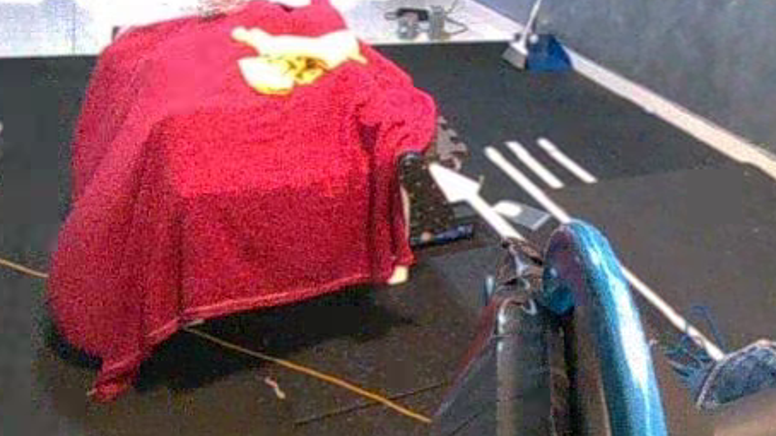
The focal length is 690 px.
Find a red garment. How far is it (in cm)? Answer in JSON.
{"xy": [226, 197], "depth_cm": 109.8}
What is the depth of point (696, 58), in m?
2.17
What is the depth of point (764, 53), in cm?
200.1
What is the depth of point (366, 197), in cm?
119.0
